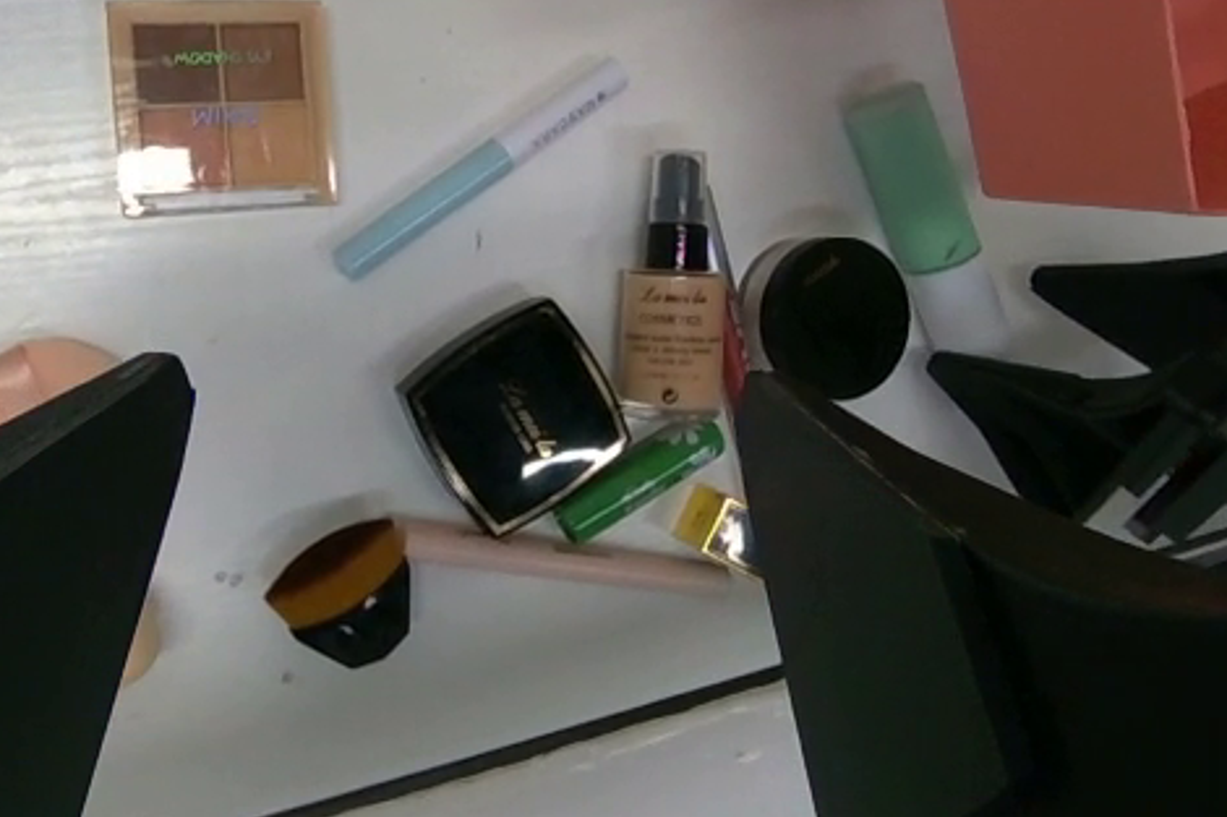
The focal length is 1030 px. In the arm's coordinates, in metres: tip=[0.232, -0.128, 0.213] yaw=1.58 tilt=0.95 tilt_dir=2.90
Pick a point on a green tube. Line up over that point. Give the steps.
Green tube: at (674, 452)
Spot straight below the gripper: (277, 329)
Gap right in the picture ~ 0.141 m
Gap up in the picture ~ -0.044 m
Picture right, in the arm's axes = (cos(yaw), sin(yaw)) = (cos(1.58), sin(1.58)) = (-0.009, 1.000)
Picture up, in the arm's axes = (-sin(yaw), cos(yaw)) = (-1.000, -0.009)
Move = gap right * picture right + gap up * picture up = 0.141 * (-0.009, 1.000) + (-0.044) * (-1.000, -0.009) = (0.043, 0.141) m
Goal = tip + move = (0.232, -0.128) + (0.043, 0.141) = (0.275, 0.013) m
Distance to move = sqrt(0.043**2 + 0.141**2) = 0.147 m
Lined up before moving (within 0.02 m)? 0.147 >= 0.02, so no
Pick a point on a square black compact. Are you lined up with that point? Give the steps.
Square black compact: at (512, 408)
Spot straight below the gripper: (277, 329)
Gap right in the picture ~ 0.077 m
Gap up in the picture ~ -0.027 m
Picture right, in the arm's axes = (cos(yaw), sin(yaw)) = (cos(1.58), sin(1.58)) = (-0.009, 1.000)
Picture up, in the arm's axes = (-sin(yaw), cos(yaw)) = (-1.000, -0.009)
Move = gap right * picture right + gap up * picture up = 0.077 * (-0.009, 1.000) + (-0.027) * (-1.000, -0.009) = (0.026, 0.077) m
Goal = tip + move = (0.232, -0.128) + (0.026, 0.077) = (0.258, -0.051) m
Distance to move = sqrt(0.026**2 + 0.077**2) = 0.081 m
Lined up (within 0.02 m)? 0.081 >= 0.02, so no
